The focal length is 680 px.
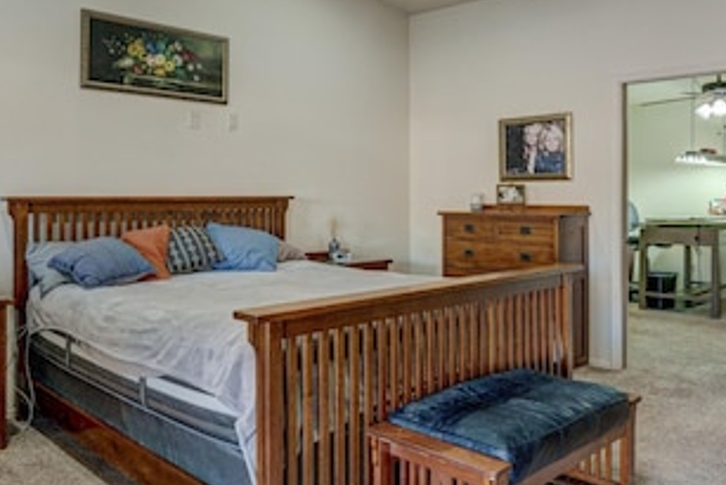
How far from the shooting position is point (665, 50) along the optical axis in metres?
4.81

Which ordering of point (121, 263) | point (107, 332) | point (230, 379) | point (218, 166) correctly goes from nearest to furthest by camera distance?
1. point (230, 379)
2. point (107, 332)
3. point (121, 263)
4. point (218, 166)

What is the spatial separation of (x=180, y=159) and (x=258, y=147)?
0.69 meters

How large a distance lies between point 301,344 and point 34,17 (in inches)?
109

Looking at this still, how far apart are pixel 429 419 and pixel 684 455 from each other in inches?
71.7

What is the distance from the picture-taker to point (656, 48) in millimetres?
4846

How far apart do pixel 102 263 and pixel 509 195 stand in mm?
3329

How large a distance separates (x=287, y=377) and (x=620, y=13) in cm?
405

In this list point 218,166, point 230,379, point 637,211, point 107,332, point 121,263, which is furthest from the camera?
point 637,211

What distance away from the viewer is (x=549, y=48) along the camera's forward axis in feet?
17.6

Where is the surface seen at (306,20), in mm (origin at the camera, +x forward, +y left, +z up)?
(5230, 466, 1764)

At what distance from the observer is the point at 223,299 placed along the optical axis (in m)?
3.10

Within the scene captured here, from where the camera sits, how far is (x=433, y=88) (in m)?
6.11

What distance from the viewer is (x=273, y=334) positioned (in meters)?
2.09

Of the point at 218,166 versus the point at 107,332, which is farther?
the point at 218,166

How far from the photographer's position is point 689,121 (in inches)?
351

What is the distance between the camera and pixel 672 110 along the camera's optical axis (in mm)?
8952

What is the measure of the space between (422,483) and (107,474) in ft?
5.18

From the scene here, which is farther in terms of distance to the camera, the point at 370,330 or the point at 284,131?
the point at 284,131

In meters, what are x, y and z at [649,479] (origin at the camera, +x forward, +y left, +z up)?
(3.31, -1.26, -1.04)

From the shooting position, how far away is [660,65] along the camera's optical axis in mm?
4835

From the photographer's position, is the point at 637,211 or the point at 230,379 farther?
the point at 637,211

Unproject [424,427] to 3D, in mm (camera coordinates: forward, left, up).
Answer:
(2416, -194, -622)
